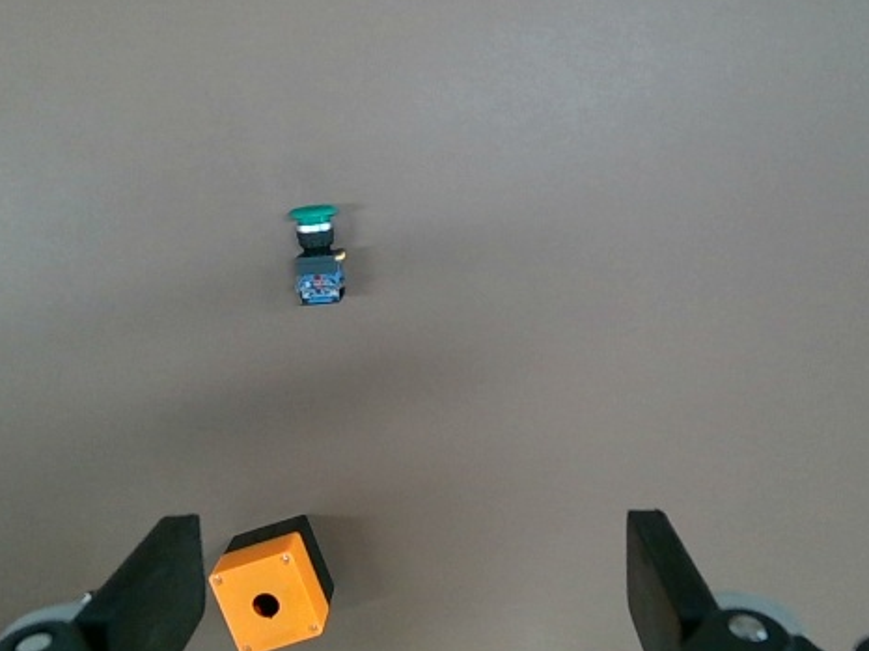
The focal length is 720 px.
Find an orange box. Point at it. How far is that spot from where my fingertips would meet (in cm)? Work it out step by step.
Where the fingertips would meet: pixel (415, 525), depth ~ 16.4 cm
Orange box: pixel (269, 581), depth ~ 58.6 cm
Forward = object depth - fingertip depth = 58.6 - 16.4 = 42.2 cm
Right of the fingertips ~ -14.7 cm
Down from the fingertips ~ 20.0 cm
Distance = sqrt(forward**2 + right**2 + down**2) = sqrt(42.2**2 + (-14.7)**2 + 20.0**2) = 49.0 cm
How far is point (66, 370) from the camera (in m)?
0.621
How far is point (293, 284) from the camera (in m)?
0.611
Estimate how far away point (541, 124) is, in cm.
59.3
